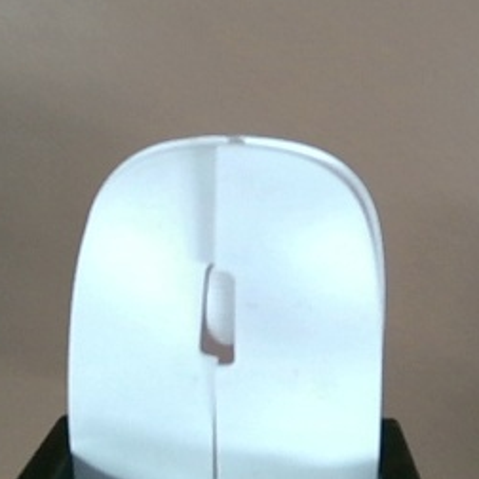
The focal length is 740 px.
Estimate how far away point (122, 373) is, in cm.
14.1
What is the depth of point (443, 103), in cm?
31.3
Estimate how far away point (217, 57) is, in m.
0.317
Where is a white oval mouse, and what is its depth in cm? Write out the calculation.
Location: (227, 314)
Endpoints: (69, 392), (381, 392)
Size in pixels = 381 − 69 = 312 px
Physical size ≈ 6.0 cm
Distance from the camera = focal length × physical size / size in pixels = 740 × 6.0 / 312 = 14.2 cm
